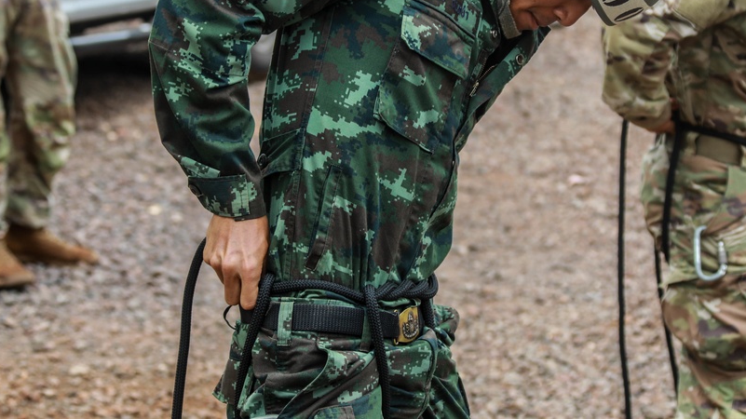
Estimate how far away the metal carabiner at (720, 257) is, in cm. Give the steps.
Edges: (705, 225), (710, 282)
Real size: about 17.5 cm
Apparent size = sqrt((710 - 705)^2 + (282 - 225)^2) = 57 px
Focal length: about 1100 px
Distance = focal length * real size / apparent size = 1100 * 17.5 / 57 = 337.7 cm
